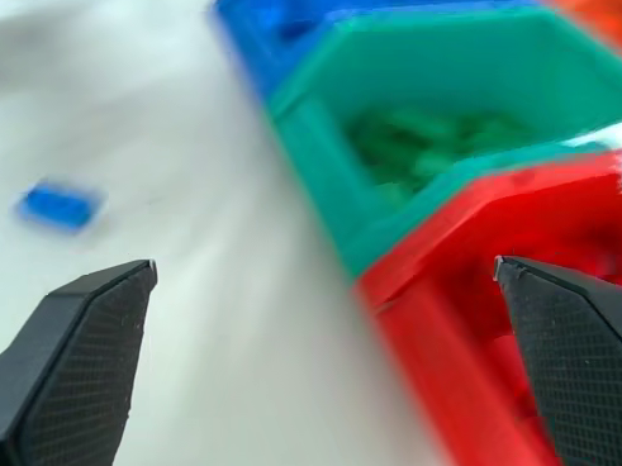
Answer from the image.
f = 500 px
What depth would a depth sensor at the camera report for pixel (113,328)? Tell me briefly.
About 79 mm from the camera.
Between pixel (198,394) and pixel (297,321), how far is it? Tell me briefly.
Approximately 52 mm.
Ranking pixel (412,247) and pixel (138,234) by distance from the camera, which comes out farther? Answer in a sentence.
I think pixel (138,234).
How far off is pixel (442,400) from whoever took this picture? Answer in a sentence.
I'd say 170 mm.
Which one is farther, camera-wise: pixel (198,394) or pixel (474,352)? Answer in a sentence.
Pixel (198,394) is the more distant one.
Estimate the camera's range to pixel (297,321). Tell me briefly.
221 mm.
